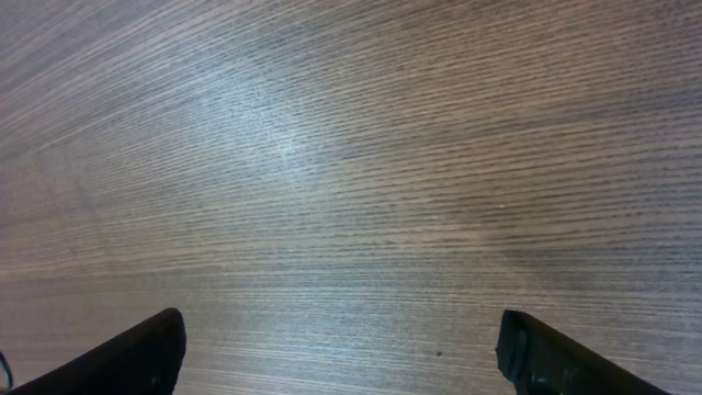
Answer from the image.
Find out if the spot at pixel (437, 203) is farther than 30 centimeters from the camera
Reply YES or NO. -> NO.
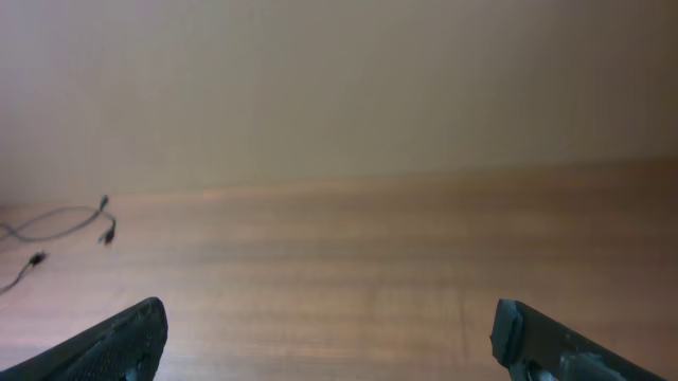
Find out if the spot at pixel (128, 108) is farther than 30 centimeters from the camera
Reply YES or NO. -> YES.
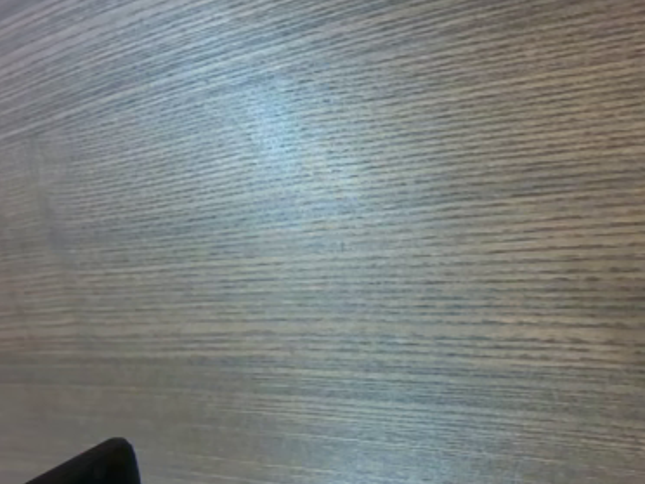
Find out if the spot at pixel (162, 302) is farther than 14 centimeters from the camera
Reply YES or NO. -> YES.
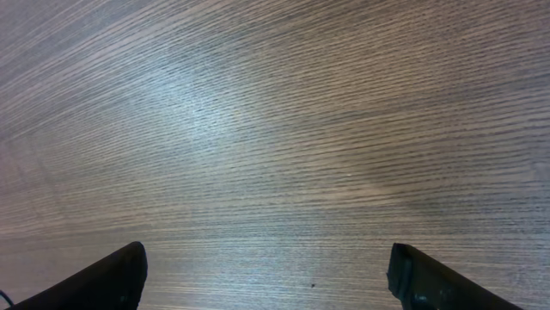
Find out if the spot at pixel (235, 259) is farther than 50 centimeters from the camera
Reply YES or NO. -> NO.
